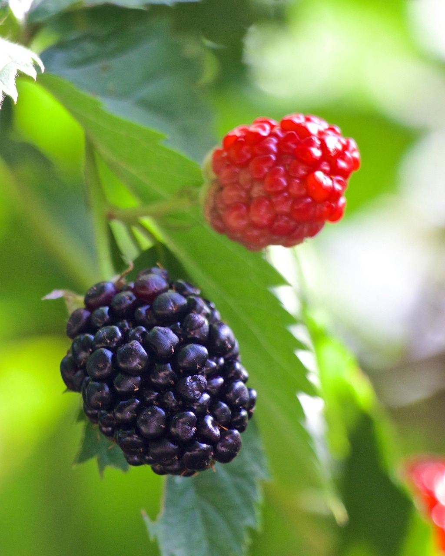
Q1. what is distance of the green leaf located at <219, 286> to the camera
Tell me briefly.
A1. 10.7cm from the camera.

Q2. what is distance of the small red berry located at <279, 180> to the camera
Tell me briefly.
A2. 9.7cm from the camera.

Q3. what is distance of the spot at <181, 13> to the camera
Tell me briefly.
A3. 13.1cm from the camera.

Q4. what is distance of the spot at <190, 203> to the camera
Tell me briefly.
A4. 10.3cm from the camera.

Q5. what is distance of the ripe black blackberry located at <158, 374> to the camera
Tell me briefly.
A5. 8.9cm from the camera.

